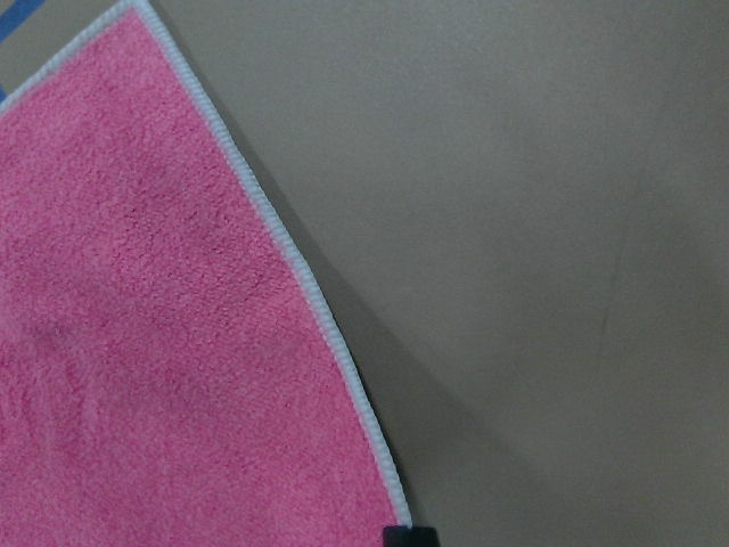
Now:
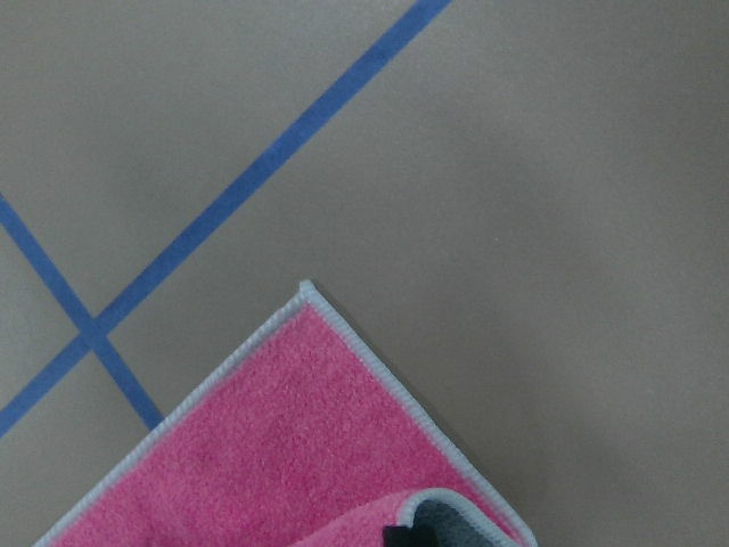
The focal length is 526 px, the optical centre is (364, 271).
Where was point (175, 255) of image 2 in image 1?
out of view
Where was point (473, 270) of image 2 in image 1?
out of view
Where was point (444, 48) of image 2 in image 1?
out of view
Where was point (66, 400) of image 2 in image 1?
out of view
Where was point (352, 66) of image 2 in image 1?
out of view
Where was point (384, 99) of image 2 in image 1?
out of view
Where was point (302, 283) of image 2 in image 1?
out of view
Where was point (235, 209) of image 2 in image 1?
out of view
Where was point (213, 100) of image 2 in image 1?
out of view
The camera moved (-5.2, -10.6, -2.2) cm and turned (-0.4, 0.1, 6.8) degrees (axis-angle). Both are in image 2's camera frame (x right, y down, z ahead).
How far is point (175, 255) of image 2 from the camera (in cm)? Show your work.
Match in image 1: out of view, so can't triangulate
Depth by eye: about 24.1 cm
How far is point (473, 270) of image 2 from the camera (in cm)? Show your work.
Match in image 1: out of view, so can't triangulate
Depth by eye: about 21.3 cm
